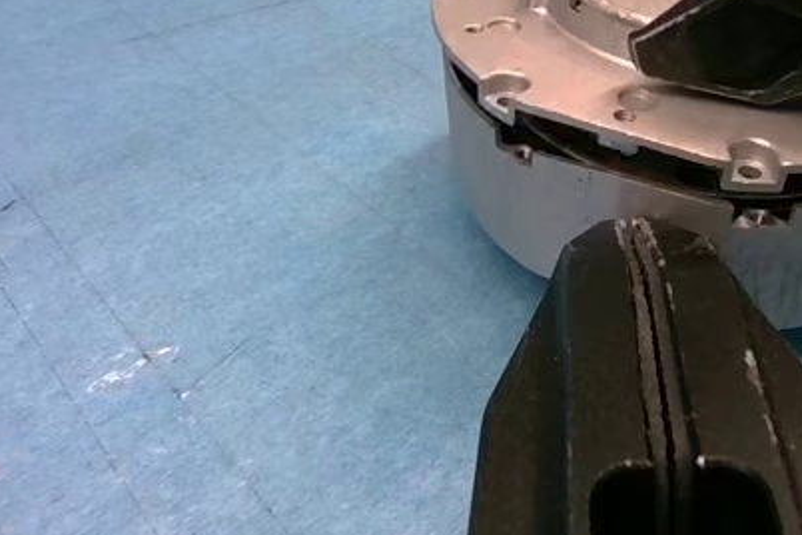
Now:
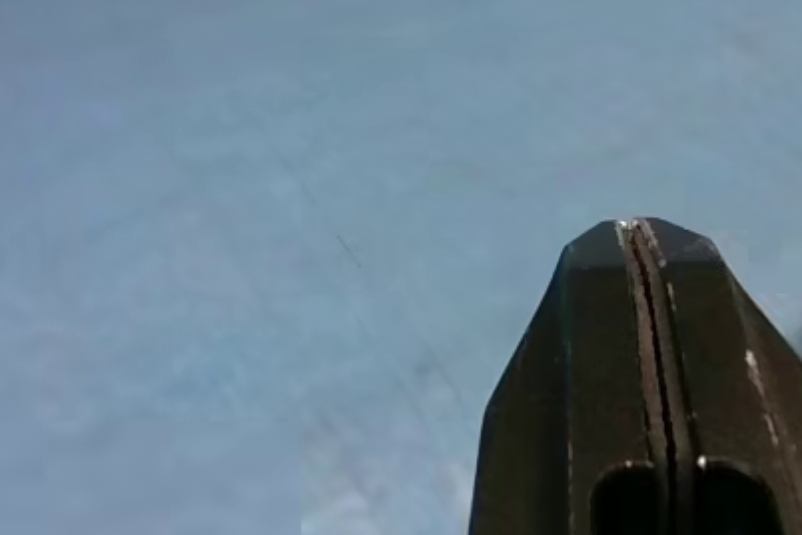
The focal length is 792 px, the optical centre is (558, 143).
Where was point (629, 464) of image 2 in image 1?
on the gripper
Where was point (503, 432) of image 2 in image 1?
on the gripper
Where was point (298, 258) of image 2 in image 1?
out of view
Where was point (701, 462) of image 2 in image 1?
on the gripper
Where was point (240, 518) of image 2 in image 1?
out of view
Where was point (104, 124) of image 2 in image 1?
out of view
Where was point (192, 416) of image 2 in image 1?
out of view
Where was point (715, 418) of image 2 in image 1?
on the gripper
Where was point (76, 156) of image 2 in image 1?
out of view
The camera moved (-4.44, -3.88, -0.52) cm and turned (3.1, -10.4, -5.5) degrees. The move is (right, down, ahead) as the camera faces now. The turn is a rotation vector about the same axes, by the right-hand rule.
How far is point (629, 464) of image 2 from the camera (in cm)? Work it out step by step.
In image 1: it moves with the camera, so can't triangulate
Estimated depth ~ 6.0 cm
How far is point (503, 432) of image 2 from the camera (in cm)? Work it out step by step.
In image 1: it moves with the camera, so can't triangulate
Estimated depth ~ 6.7 cm
